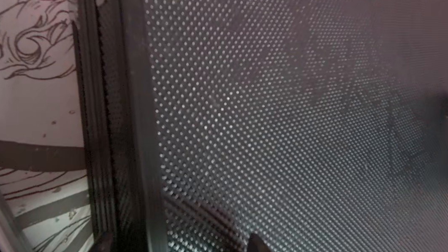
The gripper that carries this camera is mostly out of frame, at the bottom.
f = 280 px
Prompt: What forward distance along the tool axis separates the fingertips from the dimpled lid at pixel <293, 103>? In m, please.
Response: 0.040 meters along the approach axis.

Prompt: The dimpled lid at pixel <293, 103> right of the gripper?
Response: Yes.

